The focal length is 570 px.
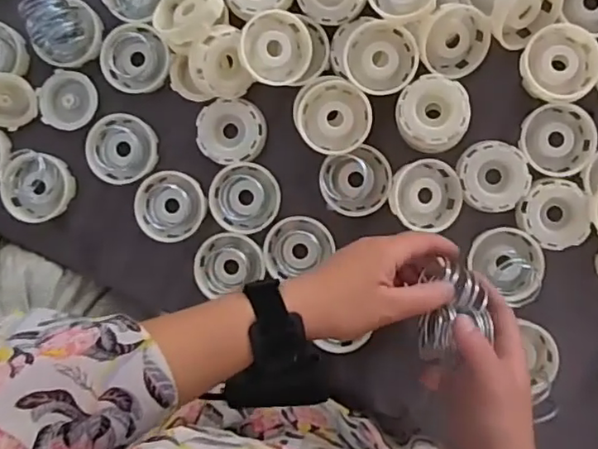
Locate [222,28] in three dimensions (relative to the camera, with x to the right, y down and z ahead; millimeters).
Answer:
(-69, -179, 503)

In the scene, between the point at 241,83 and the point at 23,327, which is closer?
the point at 23,327

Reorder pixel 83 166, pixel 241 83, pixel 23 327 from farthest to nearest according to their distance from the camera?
pixel 83 166, pixel 241 83, pixel 23 327

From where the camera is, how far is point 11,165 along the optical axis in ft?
1.91

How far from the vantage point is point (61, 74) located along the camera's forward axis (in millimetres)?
570

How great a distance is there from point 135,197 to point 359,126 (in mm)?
228

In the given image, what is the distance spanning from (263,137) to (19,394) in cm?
29.8

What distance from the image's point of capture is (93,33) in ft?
1.81

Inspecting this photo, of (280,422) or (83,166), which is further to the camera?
(83,166)

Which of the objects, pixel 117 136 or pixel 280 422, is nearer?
pixel 280 422

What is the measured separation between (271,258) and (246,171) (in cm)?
8.6

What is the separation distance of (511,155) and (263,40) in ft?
0.80

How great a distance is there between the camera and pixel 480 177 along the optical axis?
0.51m

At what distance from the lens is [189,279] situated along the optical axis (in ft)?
1.87

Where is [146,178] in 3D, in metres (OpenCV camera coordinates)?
(-0.148, -0.048, 0.562)

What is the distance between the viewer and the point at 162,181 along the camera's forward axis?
1.850 ft

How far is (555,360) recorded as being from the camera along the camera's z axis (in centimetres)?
52.4

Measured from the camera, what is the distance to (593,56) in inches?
18.90

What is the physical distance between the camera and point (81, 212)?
0.59 metres

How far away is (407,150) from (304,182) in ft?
0.33

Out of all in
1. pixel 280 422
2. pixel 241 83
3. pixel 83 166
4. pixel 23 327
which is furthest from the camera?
pixel 83 166

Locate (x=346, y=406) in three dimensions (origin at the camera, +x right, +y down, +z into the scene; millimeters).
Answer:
(46, 171, 572)

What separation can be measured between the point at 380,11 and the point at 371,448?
38.3 centimetres
